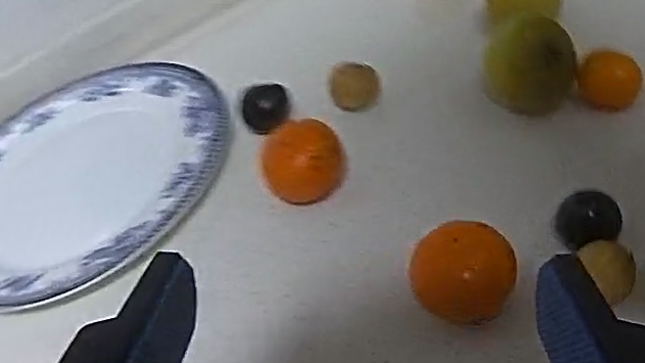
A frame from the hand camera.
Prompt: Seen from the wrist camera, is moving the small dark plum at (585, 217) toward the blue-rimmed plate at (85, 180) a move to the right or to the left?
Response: left

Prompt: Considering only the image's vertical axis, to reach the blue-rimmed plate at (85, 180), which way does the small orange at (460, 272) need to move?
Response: up

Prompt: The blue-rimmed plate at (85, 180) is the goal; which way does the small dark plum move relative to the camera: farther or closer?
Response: farther

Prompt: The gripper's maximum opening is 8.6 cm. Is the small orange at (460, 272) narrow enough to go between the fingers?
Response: yes

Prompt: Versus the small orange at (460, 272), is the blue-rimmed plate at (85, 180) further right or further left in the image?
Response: left

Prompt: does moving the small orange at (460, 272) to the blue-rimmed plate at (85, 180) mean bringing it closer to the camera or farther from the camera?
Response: farther

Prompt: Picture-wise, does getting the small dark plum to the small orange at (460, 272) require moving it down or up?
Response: down

